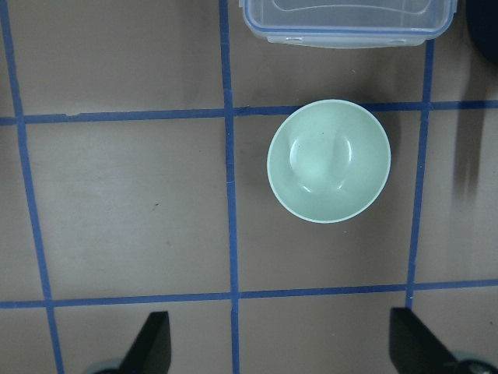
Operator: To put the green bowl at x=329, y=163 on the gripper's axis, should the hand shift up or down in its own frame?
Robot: It's up.
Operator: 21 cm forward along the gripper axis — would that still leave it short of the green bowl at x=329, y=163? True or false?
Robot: True.
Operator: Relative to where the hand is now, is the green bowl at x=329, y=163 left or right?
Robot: That's right.
